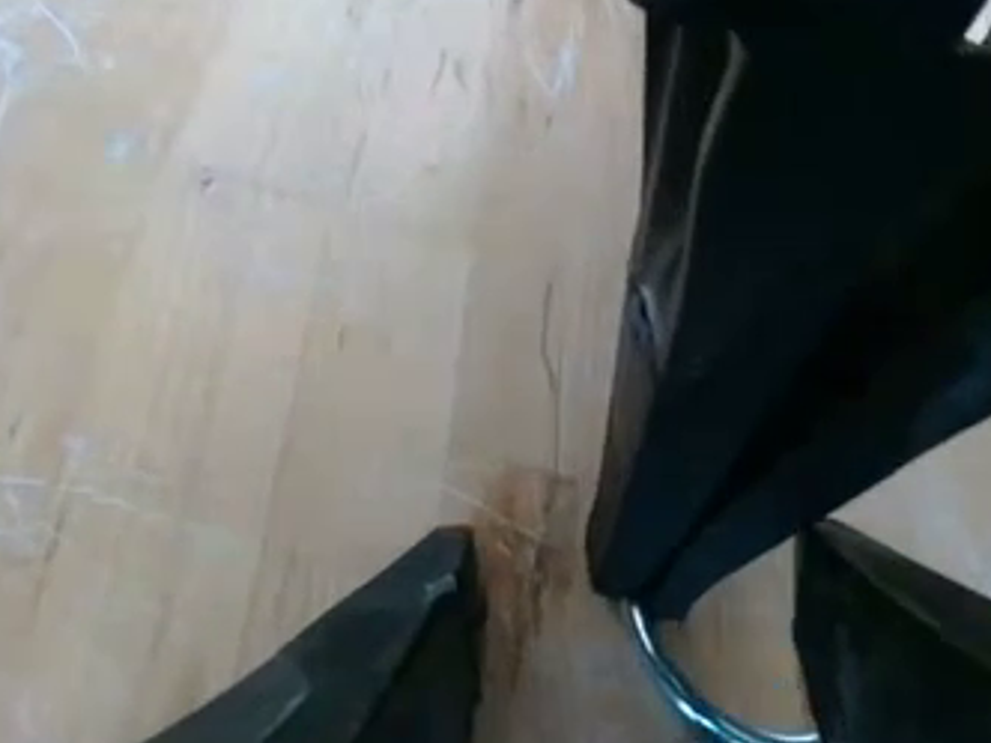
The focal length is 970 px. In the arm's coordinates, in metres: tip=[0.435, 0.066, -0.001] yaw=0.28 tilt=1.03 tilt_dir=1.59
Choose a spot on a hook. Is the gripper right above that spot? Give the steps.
Hook: at (699, 729)
Going straight down, the gripper lands at: (624, 574)
Error right in the picture ≈ 0.011 m
Error up in the picture ≈ -0.015 m
Picture right, in the arm's axes = (cos(yaw), sin(yaw)) = (cos(0.28), sin(0.28)) = (0.961, 0.276)
Picture up, in the arm's axes = (-sin(yaw), cos(yaw)) = (-0.276, 0.961)
Move = error right × picture right + error up × picture up = 0.011 × (0.961, 0.276) + (-0.015) × (-0.276, 0.961) = (0.015, -0.011) m
Goal = tip + move = (0.435, 0.066) + (0.015, -0.011) = (0.450, 0.055) m
Length of the move = √(0.015² + (-0.011)²) = 0.019 m
Lined up (within 0.02 m)? 0.019 < 0.02, so yes
